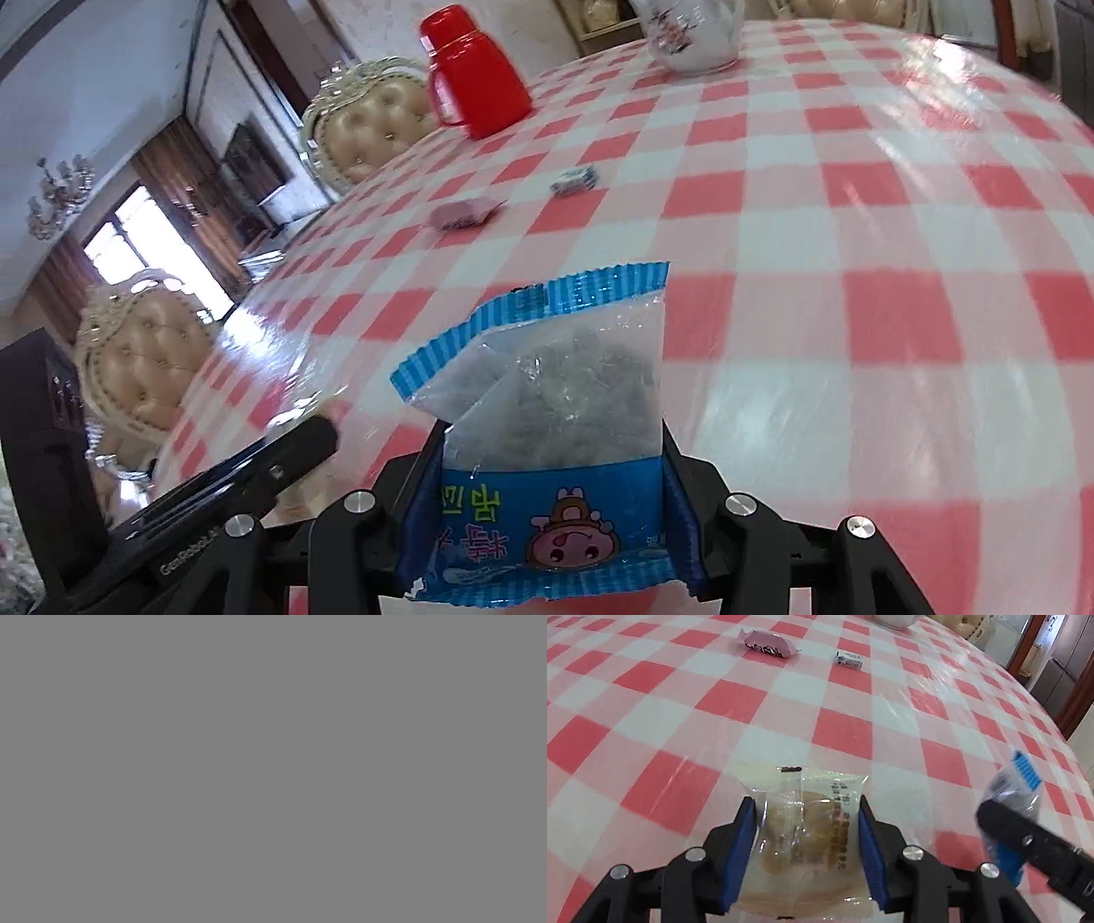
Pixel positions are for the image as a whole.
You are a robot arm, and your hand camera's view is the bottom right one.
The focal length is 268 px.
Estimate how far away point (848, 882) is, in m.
0.101
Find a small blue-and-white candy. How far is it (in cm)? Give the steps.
Location: (850, 659)
Edges: (835, 656), (862, 663)
Span in pixels = √((862 - 835)² + (663 - 656)²) = 28 px
Real span ≈ 3.8 cm
Depth = focal length × real span / span in pixels = 268 × 3.8 / 28 = 36.4 cm
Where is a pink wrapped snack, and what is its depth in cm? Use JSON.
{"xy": [768, 647], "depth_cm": 32.6}
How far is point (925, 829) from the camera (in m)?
0.181
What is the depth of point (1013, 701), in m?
0.446
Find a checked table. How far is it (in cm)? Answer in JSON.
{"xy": [677, 696], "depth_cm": 23.5}
